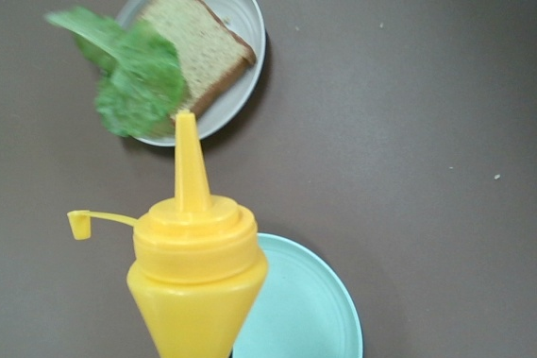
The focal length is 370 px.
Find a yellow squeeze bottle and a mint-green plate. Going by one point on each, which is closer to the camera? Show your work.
Yellow squeeze bottle: at (198, 271), depth ≈ 10.1 cm
Mint-green plate: at (301, 339), depth ≈ 34.5 cm
Comparison: 10.1 < 34.5
Answer: yellow squeeze bottle
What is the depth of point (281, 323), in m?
0.35
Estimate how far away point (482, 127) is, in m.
0.31
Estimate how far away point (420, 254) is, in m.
0.32
